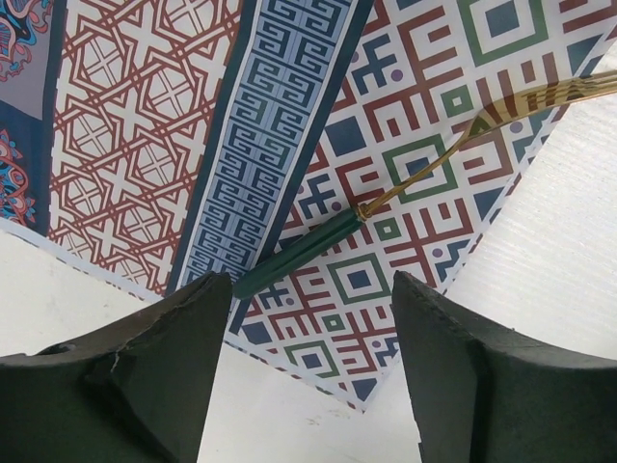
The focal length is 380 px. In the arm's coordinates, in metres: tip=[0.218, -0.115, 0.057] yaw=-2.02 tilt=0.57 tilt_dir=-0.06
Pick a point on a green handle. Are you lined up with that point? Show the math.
Green handle: pixel (345, 222)
Going straight down, the gripper lands at: (327, 249)
Gap right in the image ~ 0.008 m
Gap up in the image ~ 0.015 m
Image right, in the arm's axes = (cos(yaw), sin(yaw)) = (cos(-2.02), sin(-2.02)) = (-0.434, -0.901)
Image up, in the arm's axes = (-sin(yaw), cos(yaw)) = (0.901, -0.434)
Move = gap right * image right + gap up * image up = 0.008 * (-0.434, -0.901) + 0.015 * (0.901, -0.434) = (0.010, -0.014) m
New position = tip + move = (0.218, -0.115) + (0.010, -0.014) = (0.228, -0.129) m
Length of the move = sqrt(0.010**2 + (-0.014)**2) = 0.017 m
Lined up (within 0.02 m)? 0.017 < 0.02, so yes
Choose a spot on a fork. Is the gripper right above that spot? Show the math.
Fork: pixel (522, 105)
Going straight down, the gripper lands at: (327, 249)
Gap right in the image ~ 0.075 m
Gap up in the image ~ 0.066 m
Image right, in the arm's axes = (cos(yaw), sin(yaw)) = (cos(-2.02), sin(-2.02)) = (-0.434, -0.901)
Image up, in the arm's axes = (-sin(yaw), cos(yaw)) = (0.901, -0.434)
Move = gap right * image right + gap up * image up = 0.075 * (-0.434, -0.901) + 0.066 * (0.901, -0.434) = (0.027, -0.096) m
New position = tip + move = (0.218, -0.115) + (0.027, -0.096) = (0.245, -0.211) m
Length of the move = sqrt(0.027**2 + (-0.096)**2) = 0.100 m
Lined up (within 0.02 m)? 0.100 >= 0.02, so no
